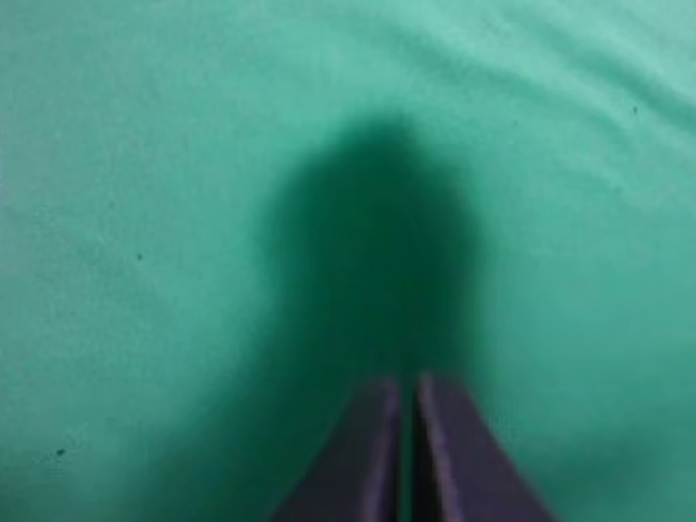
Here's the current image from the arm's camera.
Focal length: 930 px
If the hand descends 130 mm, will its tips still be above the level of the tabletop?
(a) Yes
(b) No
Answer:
(a)
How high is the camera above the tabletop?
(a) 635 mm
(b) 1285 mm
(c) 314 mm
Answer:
(c)
